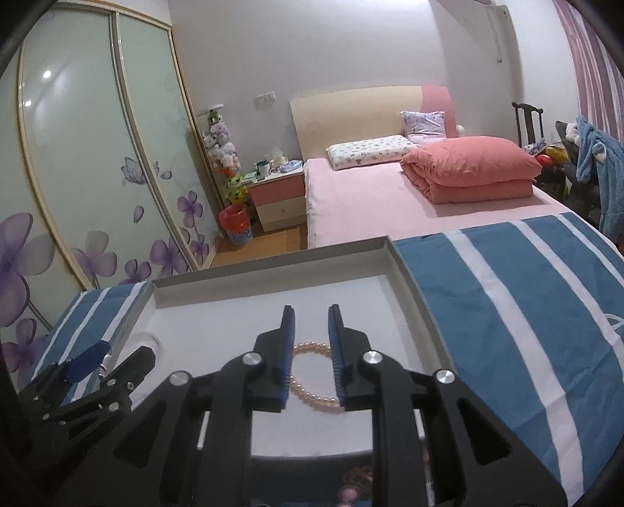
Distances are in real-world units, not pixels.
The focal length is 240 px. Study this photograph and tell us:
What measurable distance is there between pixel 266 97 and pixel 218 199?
41.16 inches

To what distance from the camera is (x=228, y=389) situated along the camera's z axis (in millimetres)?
62

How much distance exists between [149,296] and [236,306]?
14.3 centimetres

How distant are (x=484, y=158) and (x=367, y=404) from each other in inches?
46.22

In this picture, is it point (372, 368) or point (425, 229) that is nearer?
point (372, 368)

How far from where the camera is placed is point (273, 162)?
188.6cm

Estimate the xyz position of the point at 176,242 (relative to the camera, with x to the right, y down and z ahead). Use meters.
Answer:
(-0.918, -0.081, 1.445)

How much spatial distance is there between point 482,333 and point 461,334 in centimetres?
2.2

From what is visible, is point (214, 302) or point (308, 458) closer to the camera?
point (308, 458)

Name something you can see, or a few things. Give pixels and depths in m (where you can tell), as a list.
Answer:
- tray (234,324): 0.238 m
- pearl bracelet (312,400)

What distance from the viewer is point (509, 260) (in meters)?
0.22

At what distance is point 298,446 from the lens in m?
0.13

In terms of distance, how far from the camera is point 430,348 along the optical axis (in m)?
0.15

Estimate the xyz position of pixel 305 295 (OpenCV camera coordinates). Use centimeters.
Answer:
(-0.6, 4.4, 25.4)

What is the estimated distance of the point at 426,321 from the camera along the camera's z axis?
0.542 ft

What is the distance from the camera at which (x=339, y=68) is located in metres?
1.56

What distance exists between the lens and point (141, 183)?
3.728 ft
